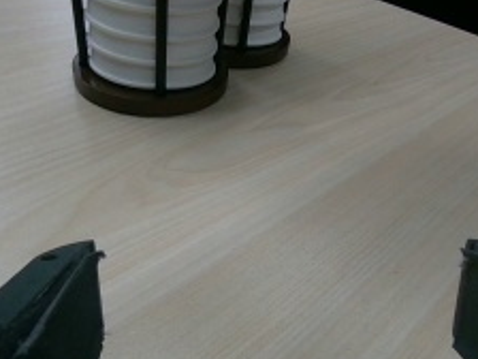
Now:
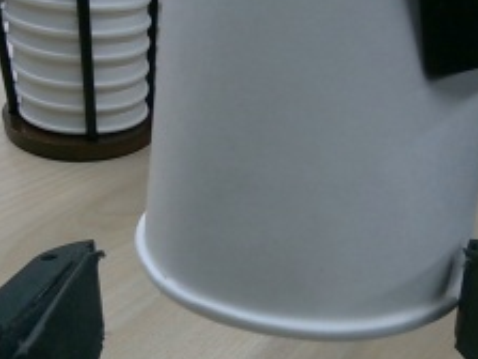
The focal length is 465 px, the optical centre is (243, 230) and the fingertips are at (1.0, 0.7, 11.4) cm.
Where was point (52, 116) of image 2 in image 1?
[122, 69]
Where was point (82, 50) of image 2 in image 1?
[157, 2]
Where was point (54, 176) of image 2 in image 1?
[123, 129]
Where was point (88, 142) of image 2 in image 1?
[156, 97]
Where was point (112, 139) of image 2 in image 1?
[179, 96]
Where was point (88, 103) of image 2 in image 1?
[159, 58]
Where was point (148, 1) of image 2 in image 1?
out of view
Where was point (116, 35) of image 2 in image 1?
out of view
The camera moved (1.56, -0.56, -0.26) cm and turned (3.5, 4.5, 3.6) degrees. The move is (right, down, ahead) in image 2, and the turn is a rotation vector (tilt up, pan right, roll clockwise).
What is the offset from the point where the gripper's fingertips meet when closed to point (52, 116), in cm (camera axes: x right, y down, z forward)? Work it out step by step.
In image 1: (122, 69)
Lens distortion: small
With the camera's turn undone = (122, 69) rotated by (-3.5, -4.5, -3.6) degrees = (76, 106)
Shift in x = 76 - 52 = 24 px
Pixels from centre = 76 - 243 = -167 px
Depth = (focal length * move right - pixels from centre * move ahead) / shift = (465 * 1.56 - (-167) * (-0.26)) / 24 = (725.4 - 43.42) / 24 = 681.98 / 24 = 28.4 cm
Right of the camera = (x - centre x) * depth / focal length = (52 - 243) * 28.4 / 465 = -11.7 cm
Down from the camera = (y - centre y) * depth / focal length = (116 - 230) * 28.4 / 465 = -7.0 cm
From the fingertips = (right, down, depth) - fingertips = (-11.7, -7.0, 28.4) - (1.0, 0.7, 11.4) = (-12.7, -7.7, 17.0) cm
Would closing now pinch that exact spot? no
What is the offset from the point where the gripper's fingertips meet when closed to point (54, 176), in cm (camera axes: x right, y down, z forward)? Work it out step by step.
In image 1: (123, 129)
Lens distortion: small
With the camera's turn undone = (123, 129) rotated by (-3.5, -4.5, -3.6) degrees = (79, 165)
Shift in x = 79 - 54 = 25 px
Pixels from centre = 79 - 243 = -164 px
Depth = (focal length * move right - pixels from centre * move ahead) / shift = (465 * 1.56 - (-164) * (-0.26)) / 25 = (725.4 - 42.64) / 25 = 682.76 / 25 = 27.3 cm
Right of the camera = (x - centre x) * depth / focal length = (54 - 243) * 27.3 / 465 = -11.1 cm
Down from the camera = (y - centre y) * depth / focal length = (176 - 230) * 27.3 / 465 = -3.2 cm
From the fingertips = (right, down, depth) - fingertips = (-11.1, -3.2, 27.3) - (1.0, 0.7, 11.4) = (-12.1, -3.9, 15.9) cm
Would closing now pinch that exact spot? no
